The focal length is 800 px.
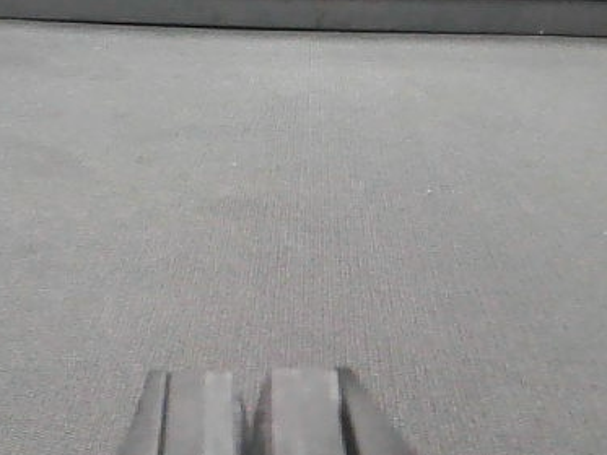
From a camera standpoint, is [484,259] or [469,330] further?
[484,259]

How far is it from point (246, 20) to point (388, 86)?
24.9cm

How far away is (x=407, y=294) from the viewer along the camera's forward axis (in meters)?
0.41

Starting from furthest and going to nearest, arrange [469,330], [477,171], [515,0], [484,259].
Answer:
[515,0]
[477,171]
[484,259]
[469,330]

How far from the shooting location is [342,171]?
1.773ft

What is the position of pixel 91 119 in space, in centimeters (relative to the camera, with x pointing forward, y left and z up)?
(61.1, 16.4, 8.4)

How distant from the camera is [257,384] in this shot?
35.1cm

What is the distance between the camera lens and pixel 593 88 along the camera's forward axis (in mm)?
716

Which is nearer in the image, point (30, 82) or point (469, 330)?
point (469, 330)

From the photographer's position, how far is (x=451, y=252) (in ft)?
1.48

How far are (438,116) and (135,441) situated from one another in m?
0.57

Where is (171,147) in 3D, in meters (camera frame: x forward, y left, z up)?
(0.567, 0.094, 0.058)

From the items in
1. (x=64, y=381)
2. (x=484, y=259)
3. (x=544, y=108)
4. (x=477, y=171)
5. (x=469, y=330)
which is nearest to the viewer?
(x=64, y=381)

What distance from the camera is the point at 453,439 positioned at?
0.32m

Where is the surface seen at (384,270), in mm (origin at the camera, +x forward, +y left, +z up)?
(431, -43, -23)

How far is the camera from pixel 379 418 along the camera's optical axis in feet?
0.34

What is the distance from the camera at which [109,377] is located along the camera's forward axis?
1.097ft

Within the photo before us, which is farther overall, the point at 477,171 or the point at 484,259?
the point at 477,171

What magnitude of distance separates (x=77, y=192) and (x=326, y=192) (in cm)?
15.7

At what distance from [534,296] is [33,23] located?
2.230 feet

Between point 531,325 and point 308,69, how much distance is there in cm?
41.7

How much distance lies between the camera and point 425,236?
0.47m

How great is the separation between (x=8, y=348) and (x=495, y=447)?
20.7 centimetres
